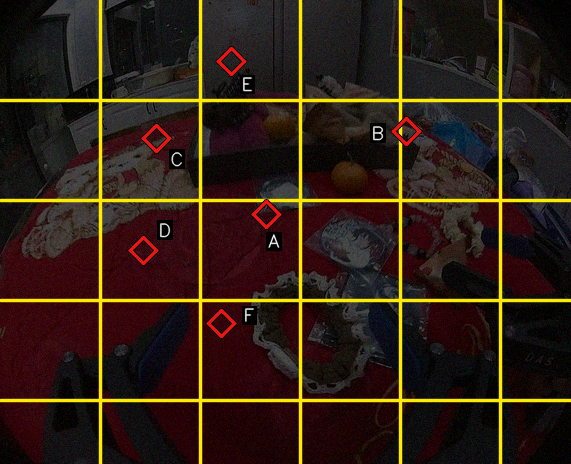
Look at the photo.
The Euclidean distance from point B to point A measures 35.7 cm.
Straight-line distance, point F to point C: 40.0 cm.
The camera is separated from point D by 17.1 cm.
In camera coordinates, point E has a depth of 86.0 cm.
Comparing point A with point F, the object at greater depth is point A.
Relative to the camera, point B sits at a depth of 34.6 cm.
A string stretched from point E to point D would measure 117.9 cm.
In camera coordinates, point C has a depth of 35.7 cm.
